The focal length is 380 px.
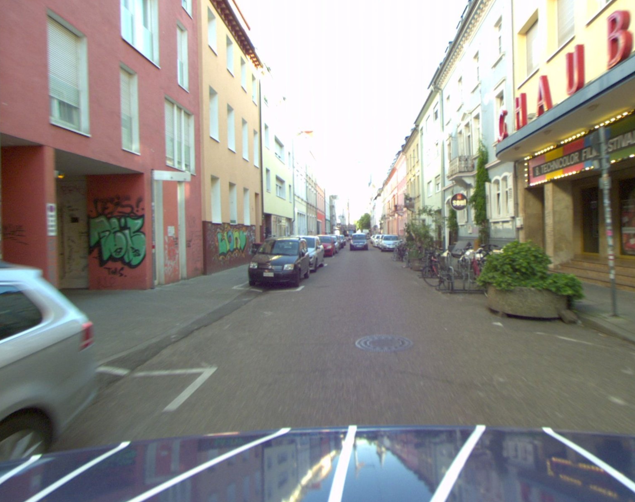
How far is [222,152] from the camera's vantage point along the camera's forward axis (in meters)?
15.9

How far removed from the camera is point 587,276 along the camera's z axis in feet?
32.2

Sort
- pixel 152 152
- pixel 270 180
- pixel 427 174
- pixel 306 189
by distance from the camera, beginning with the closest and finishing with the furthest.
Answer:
pixel 152 152
pixel 270 180
pixel 427 174
pixel 306 189

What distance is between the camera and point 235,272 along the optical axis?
53.9ft

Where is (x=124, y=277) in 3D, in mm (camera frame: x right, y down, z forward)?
(-5013, 683, 10628)

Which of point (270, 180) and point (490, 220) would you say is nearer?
point (490, 220)

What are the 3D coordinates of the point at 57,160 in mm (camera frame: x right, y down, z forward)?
(-5014, -1792, 7878)

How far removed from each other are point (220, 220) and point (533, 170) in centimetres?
1187

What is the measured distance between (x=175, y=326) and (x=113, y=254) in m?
4.15

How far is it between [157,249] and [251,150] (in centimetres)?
1007

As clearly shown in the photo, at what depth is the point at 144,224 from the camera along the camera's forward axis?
10558mm

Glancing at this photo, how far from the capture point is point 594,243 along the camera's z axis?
13.0 metres

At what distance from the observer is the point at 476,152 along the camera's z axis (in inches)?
745

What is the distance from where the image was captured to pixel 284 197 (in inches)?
1161

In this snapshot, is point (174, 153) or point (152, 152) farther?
point (174, 153)

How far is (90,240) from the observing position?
419 inches

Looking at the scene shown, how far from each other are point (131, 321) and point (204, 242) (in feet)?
21.1

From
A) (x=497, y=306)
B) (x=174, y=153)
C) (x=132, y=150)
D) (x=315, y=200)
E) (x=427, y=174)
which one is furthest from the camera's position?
(x=315, y=200)

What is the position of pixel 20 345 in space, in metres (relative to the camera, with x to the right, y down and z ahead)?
(-1.82, 0.58, 2.58)

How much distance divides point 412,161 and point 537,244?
103 ft

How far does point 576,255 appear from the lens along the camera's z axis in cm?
1301

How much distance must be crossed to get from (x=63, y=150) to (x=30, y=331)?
21.1 ft

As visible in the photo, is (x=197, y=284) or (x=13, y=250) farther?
(x=197, y=284)
